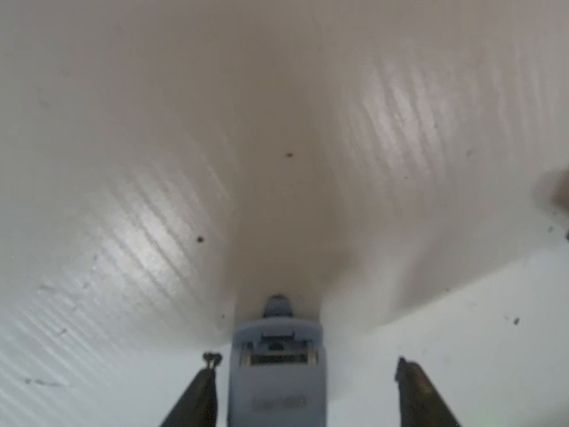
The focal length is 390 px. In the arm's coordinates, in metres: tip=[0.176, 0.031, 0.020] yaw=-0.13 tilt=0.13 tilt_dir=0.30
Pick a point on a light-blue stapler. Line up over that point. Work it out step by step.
Light-blue stapler: pixel (276, 402)
Going straight down, the gripper lands at: (305, 391)
Gap right in the image ≈ -0.008 m
Gap up in the image ≈ 0.005 m, ignoring height (the point only appears below the landing spot because of the viewpoint)
Image right, in the arm's axes = (cos(yaw), sin(yaw)) = (cos(-0.13), sin(-0.13)) = (0.992, -0.130)
Image up, in the arm's axes = (-sin(yaw), cos(yaw)) = (0.130, 0.992)
Move = gap right · image right + gap up · image up = -0.008 · (0.992, -0.130) + 0.005 · (0.130, 0.992) = (-0.007, 0.006) m
New position = tip + move = (0.176, 0.031) + (-0.007, 0.006) = (0.169, 0.037) m
Length of the move = √((-0.007)² + 0.006²) = 0.009 m
Lined up to begin with (within 0.02 m)? 0.009 < 0.02, so yes
